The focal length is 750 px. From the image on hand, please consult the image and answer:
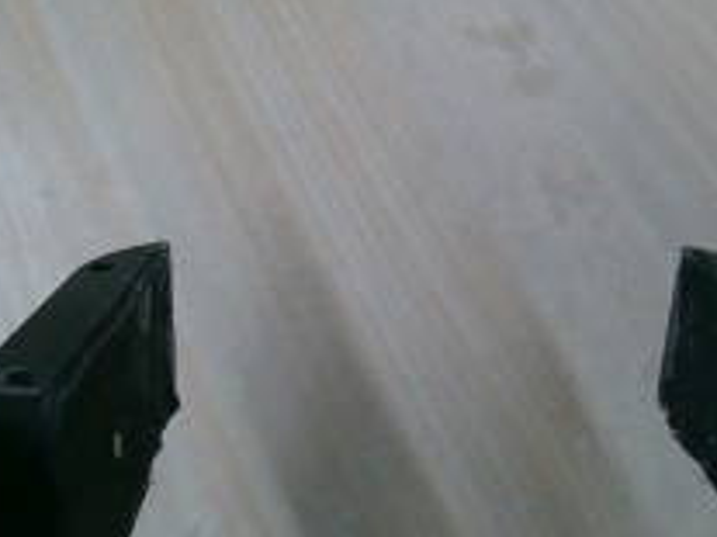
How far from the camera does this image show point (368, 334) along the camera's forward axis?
133mm

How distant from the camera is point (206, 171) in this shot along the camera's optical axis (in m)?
0.14

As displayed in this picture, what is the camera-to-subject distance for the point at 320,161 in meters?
0.14

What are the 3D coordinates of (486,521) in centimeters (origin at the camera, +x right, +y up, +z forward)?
(2.1, -4.1, 12.5)

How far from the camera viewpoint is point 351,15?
147 mm

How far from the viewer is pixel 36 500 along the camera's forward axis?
0.217ft

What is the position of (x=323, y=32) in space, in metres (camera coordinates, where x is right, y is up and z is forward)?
(-0.007, 0.046, 0.146)

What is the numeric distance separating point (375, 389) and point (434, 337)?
0.01 meters

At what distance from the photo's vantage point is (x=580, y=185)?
0.449 ft

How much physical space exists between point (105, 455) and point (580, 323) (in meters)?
0.09

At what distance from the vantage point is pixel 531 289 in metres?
0.13

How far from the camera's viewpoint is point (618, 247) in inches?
5.28

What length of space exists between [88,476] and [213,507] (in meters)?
0.06

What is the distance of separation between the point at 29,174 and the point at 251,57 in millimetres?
49

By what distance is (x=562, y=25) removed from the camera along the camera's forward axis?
0.473ft

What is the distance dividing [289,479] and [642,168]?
0.275 feet

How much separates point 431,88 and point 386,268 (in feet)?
0.12

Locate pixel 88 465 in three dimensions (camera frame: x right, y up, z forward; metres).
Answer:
(-0.025, -0.019, 0.071)
